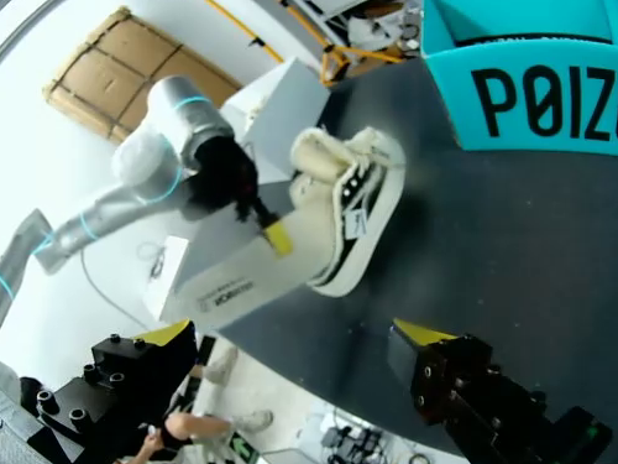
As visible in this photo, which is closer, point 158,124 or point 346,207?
point 346,207

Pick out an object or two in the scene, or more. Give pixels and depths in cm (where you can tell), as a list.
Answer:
- shoe (355, 206): 31.3 cm
- shoebox (553, 103)

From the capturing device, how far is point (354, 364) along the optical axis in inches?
11.23

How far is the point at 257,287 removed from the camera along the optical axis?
0.953ft

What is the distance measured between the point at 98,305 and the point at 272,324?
1441 millimetres

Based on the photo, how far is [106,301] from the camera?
1.193 m

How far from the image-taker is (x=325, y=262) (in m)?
0.313

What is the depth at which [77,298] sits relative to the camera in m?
1.047

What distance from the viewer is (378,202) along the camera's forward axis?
0.334m

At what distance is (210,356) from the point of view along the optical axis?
1.654m

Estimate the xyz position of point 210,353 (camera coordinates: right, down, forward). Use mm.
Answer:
(-713, 895, 1686)

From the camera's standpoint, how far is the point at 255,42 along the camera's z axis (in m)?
1.256

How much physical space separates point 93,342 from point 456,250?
183.4 centimetres

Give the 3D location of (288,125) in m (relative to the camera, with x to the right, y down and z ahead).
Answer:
(-0.043, -0.234, 0.543)

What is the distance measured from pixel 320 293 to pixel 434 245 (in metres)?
0.172

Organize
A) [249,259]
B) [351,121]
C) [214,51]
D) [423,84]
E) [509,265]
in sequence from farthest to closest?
1. [214,51]
2. [351,121]
3. [423,84]
4. [249,259]
5. [509,265]

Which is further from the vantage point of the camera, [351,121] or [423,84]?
[351,121]

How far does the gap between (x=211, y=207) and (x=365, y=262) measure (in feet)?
0.695
